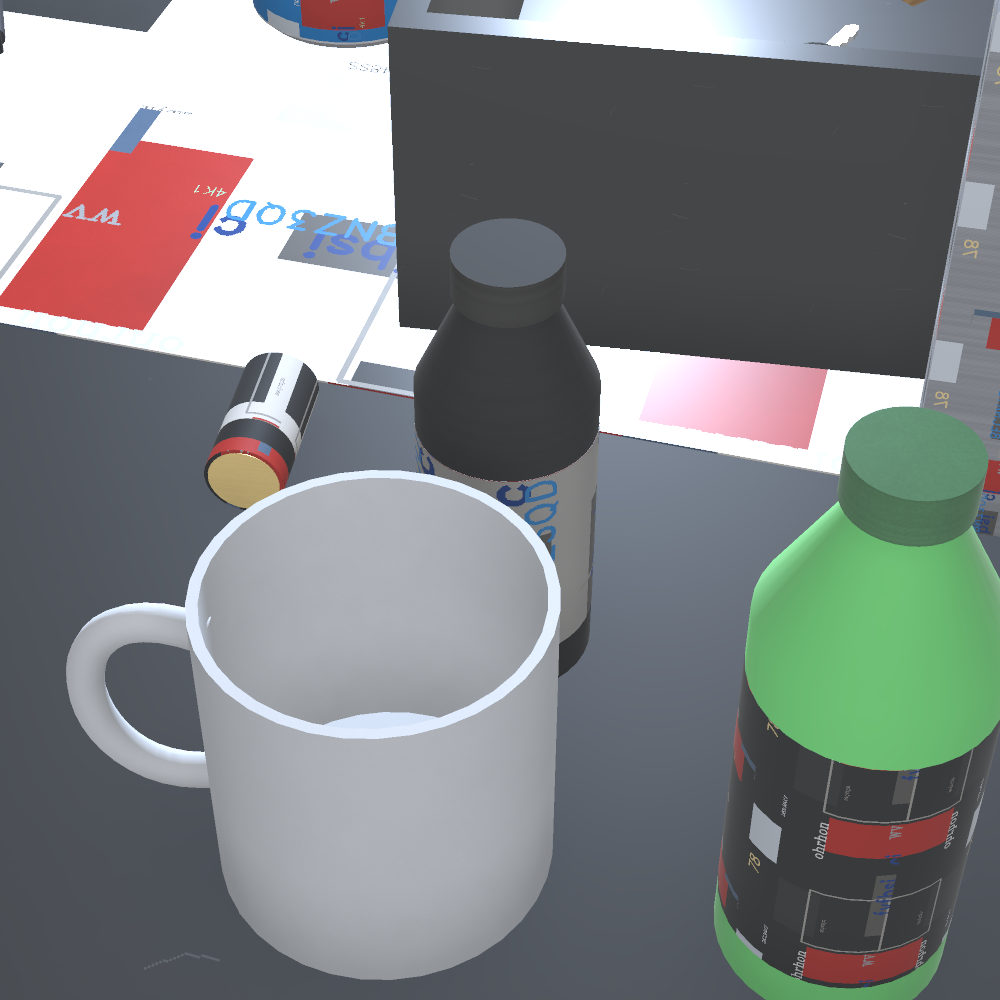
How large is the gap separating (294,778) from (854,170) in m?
0.293

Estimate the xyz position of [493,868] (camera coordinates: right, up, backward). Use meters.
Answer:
(-0.002, -0.093, -0.518)

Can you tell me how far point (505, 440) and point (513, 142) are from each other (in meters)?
0.166

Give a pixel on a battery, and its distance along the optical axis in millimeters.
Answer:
(262, 430), 652 millimeters

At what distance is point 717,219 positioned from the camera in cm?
67.9

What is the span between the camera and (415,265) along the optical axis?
711mm

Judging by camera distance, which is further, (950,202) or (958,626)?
(950,202)

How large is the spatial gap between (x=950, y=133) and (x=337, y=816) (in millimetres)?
304

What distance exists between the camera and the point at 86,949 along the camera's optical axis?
539mm

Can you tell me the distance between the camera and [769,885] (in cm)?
50.0

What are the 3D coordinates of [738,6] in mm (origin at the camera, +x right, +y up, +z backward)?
(103, 213, -890)

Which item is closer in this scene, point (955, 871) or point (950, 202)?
point (955, 871)

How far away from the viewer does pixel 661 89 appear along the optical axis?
0.649 meters

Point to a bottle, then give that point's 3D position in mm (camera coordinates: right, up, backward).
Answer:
(517, 401), at (5, 26, -536)

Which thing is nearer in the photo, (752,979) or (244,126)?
(752,979)

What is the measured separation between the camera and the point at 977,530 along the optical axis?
2.139ft

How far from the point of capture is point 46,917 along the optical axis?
54.7cm

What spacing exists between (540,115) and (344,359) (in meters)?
0.115

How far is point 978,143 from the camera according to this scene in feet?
1.837
